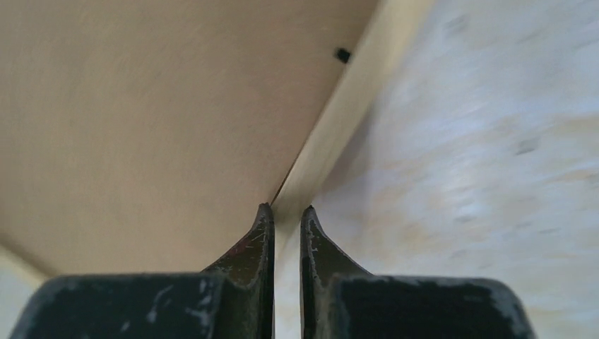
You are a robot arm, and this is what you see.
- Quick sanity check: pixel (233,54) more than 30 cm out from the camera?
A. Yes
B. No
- B
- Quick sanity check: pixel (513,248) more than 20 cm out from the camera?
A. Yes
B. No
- B
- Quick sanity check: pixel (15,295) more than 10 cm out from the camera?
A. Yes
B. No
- A
